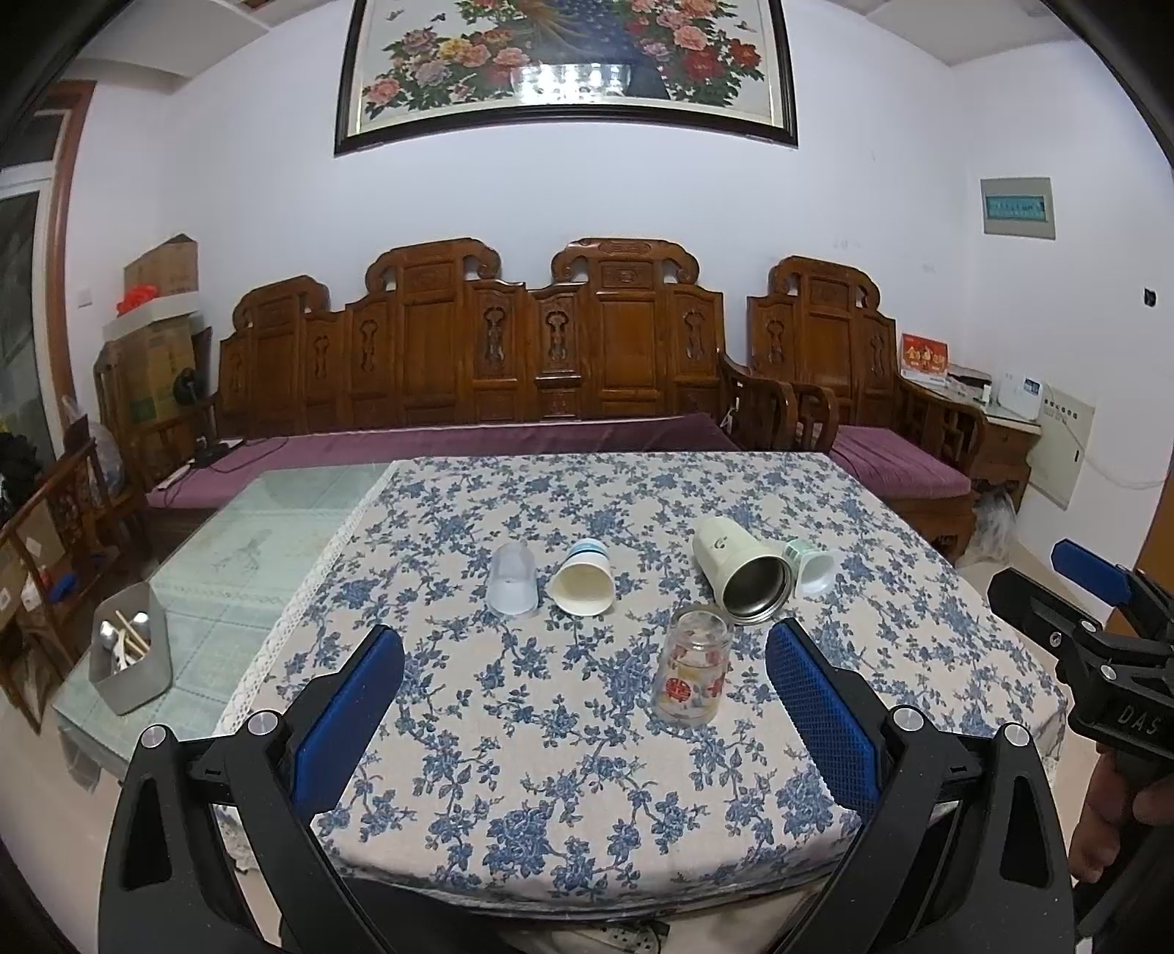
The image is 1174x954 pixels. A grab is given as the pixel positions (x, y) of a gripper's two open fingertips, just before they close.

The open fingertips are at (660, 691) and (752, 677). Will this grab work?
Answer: No

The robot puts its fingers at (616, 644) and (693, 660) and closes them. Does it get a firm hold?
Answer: No

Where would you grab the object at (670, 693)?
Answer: [[651, 645], [740, 661]]

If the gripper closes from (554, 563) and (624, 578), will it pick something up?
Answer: Yes

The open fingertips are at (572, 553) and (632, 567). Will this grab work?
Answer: No

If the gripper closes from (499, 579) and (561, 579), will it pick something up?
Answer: No

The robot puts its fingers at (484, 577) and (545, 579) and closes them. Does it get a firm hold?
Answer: Yes

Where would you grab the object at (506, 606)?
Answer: [[483, 582], [545, 582]]

